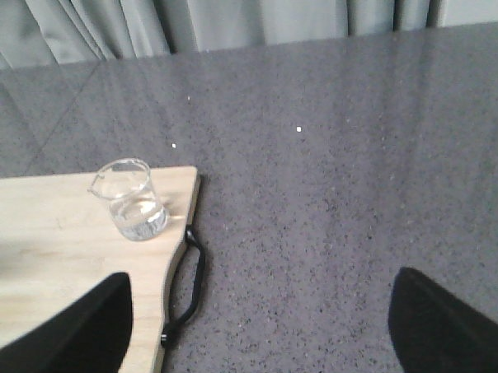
Need the left-right offset of the wooden board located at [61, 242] wrt the fingertips.
a) left 0.19 m
b) right 0.19 m
a
